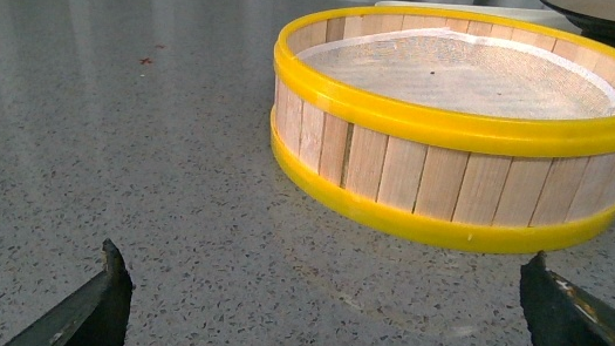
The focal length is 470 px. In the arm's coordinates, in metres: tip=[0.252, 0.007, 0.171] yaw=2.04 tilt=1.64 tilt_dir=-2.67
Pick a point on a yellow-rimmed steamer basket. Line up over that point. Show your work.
Yellow-rimmed steamer basket: at (471, 182)
Going straight down, the gripper lands: below the picture
Offset right in the picture ≈ 0.076 m
Offset up in the picture ≈ 0.102 m
Picture right, in the arm's axes = (cos(yaw), sin(yaw)) = (cos(2.04), sin(2.04)) = (-0.452, 0.892)
Picture up, in the arm's axes = (-sin(yaw), cos(yaw)) = (-0.892, -0.452)
Move = offset right × picture right + offset up × picture up = 0.076 × (-0.452, 0.892) + 0.102 × (-0.892, -0.452) = (-0.125, 0.022) m
Target = tip + move = (0.252, 0.007) + (-0.125, 0.022) = (0.127, 0.029) m
Distance to move = √((-0.125)² + 0.022²) = 0.127 m
Lined up before moving (within 0.02 m)? 0.127 ≥ 0.02, so no
